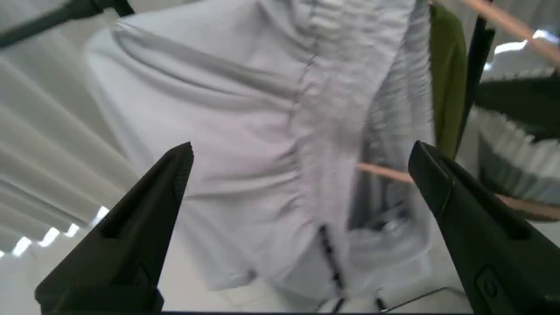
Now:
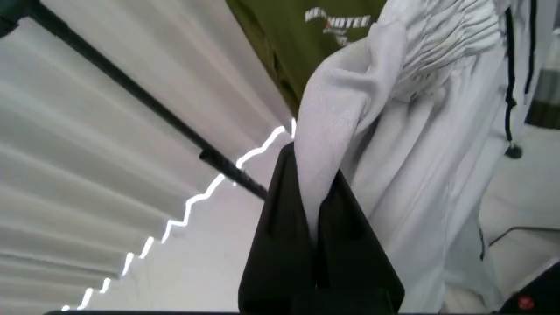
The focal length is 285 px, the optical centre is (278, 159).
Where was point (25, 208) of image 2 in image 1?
[33, 144]
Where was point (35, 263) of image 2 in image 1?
[26, 196]
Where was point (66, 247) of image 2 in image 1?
[58, 188]
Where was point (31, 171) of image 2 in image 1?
[49, 112]
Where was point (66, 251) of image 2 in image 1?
[56, 192]
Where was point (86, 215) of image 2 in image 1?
[85, 165]
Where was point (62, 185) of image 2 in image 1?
[72, 133]
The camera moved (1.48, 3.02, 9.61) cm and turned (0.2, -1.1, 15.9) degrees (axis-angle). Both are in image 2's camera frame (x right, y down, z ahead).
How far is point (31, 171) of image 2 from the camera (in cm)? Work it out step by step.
Match in image 1: (49, 112)
Lens distortion: small
Corrected for the turn = (49, 112) rotated by (-0.2, 1.1, -15.9) degrees = (54, 176)
Parallax in x = 54 - 31 = 23 px
Pixels from centre = 54 - 278 = -224 px
Depth = (focal length * move right - pixels from centre * move ahead) / parallax = (285 * 1.48 - (-224) * 9.61) / 23 = (421.8 - (-2152.64)) / 23 = 2574.44 / 23 = 111.9 cm
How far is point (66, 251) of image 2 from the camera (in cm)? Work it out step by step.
Match in image 1: (56, 192)
Lens distortion: small
Corrected for the turn = (56, 192) rotated by (-0.2, 1.1, -15.9) degrees = (82, 251)
Parallax in x = 82 - 66 = 16 px
Pixels from centre = 82 - 278 = -196 px
Depth = (focal length * move right - pixels from centre * move ahead) / parallax = (285 * 1.48 - (-196) * 9.61) / 16 = (421.8 - (-1883.56)) / 16 = 2305.36 / 16 = 144.1 cm
